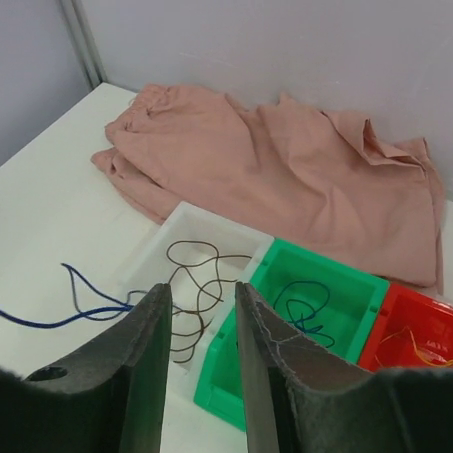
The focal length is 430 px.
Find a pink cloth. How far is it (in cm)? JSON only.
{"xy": [286, 165], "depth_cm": 57.9}
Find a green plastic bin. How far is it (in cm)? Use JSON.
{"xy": [291, 265], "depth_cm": 46.1}
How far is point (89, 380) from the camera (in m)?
0.07
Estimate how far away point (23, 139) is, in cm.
76.9
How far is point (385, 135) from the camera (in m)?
0.58
